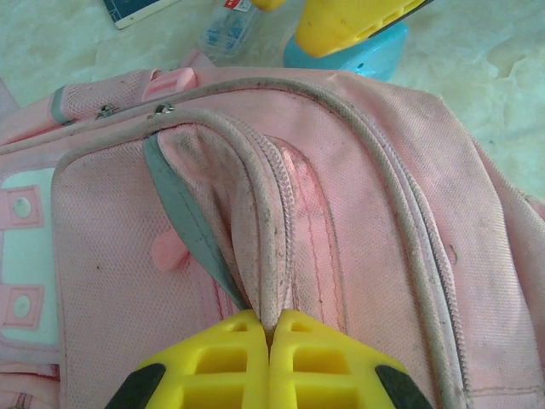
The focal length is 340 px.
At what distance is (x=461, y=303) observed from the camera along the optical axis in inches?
4.14

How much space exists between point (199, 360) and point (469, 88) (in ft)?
1.04

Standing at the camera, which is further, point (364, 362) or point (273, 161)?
point (273, 161)

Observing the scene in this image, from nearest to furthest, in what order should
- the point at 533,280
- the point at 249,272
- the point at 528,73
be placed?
1. the point at 249,272
2. the point at 533,280
3. the point at 528,73

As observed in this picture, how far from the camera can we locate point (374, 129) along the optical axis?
114 millimetres

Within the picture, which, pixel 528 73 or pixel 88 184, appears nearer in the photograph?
pixel 88 184

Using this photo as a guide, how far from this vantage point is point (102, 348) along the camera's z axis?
0.12 meters

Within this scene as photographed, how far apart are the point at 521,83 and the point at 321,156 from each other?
275 mm

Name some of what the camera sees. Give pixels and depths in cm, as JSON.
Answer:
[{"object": "student bag", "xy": [400, 196], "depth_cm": 10.5}]

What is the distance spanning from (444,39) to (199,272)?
0.32 m

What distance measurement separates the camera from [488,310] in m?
0.11

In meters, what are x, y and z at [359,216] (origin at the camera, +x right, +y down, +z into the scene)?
(0.030, 0.003, 0.109)

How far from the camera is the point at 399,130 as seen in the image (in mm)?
122

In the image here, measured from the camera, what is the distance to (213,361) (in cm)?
7.3

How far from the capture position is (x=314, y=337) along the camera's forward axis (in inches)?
2.96

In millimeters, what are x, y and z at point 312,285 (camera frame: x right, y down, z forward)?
(14, 24, 103)

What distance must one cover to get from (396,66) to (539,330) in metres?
0.26

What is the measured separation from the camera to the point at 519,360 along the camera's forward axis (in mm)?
106
